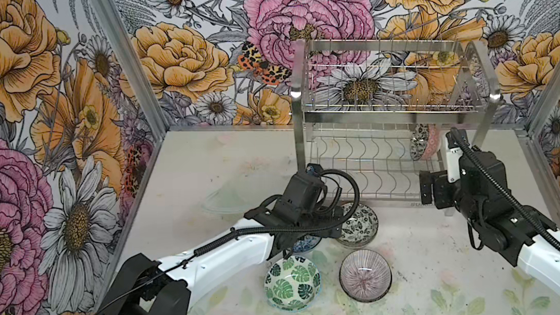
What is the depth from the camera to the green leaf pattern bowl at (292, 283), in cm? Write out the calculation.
Real size: about 12.5 cm
Edge pixels: (264, 283), (321, 283)
Size in the image = 321 - 264 = 57 px
Focal length: about 390 px
Depth = focal length * real size / size in the image = 390 * 12.5 / 57 = 85.5 cm
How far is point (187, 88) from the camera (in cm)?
114.7
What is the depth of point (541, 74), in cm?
113.7
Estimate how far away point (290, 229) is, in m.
0.648
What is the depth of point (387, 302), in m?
0.882
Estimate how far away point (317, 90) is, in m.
1.157
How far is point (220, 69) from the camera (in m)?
1.095
